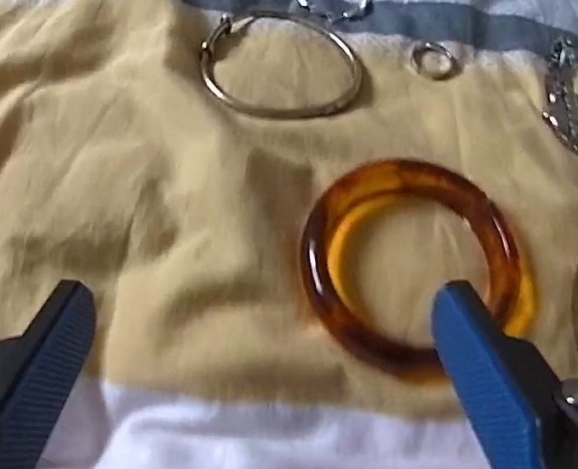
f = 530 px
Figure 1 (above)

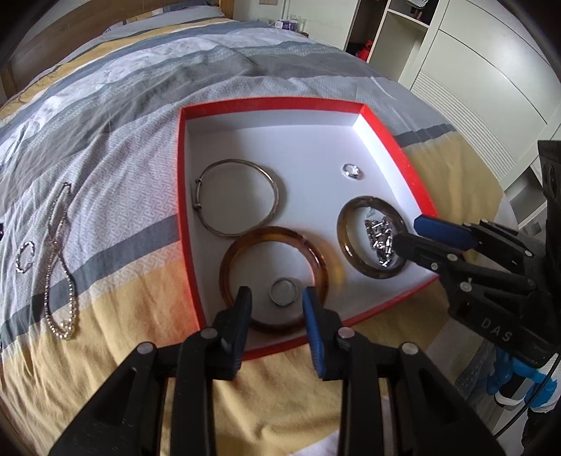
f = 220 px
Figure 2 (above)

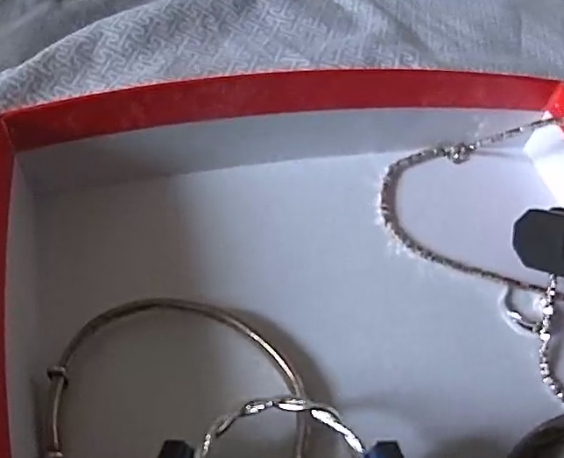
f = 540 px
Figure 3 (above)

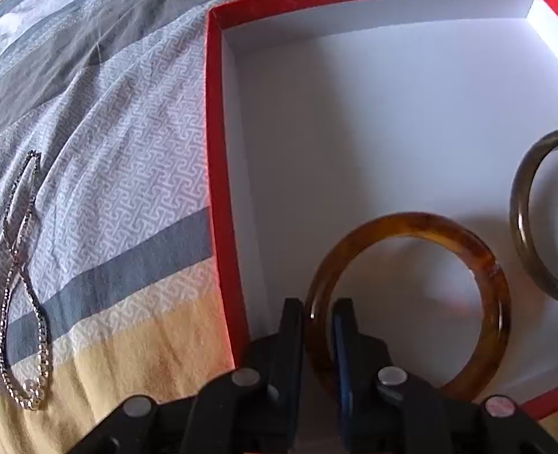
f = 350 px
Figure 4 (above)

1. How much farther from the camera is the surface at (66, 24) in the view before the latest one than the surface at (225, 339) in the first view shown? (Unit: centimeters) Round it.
9
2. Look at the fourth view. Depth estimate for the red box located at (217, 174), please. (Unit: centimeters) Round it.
12
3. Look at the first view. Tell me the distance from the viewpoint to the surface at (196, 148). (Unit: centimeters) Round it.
18
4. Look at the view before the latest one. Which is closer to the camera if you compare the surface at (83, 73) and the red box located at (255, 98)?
red box located at (255, 98)
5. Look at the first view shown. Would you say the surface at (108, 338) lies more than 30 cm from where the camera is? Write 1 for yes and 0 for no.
0
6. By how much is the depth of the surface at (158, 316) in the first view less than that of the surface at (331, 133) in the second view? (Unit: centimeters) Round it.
6
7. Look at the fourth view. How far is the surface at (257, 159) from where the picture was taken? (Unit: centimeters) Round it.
16
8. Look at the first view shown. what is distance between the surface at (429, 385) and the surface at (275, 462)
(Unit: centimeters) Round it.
5
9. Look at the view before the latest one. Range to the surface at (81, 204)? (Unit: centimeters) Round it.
17
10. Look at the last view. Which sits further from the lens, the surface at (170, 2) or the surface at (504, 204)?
surface at (170, 2)
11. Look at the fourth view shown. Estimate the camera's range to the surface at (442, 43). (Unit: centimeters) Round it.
17
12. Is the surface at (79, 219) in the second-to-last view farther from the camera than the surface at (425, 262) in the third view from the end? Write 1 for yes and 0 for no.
1
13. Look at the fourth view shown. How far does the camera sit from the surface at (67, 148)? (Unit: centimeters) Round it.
20
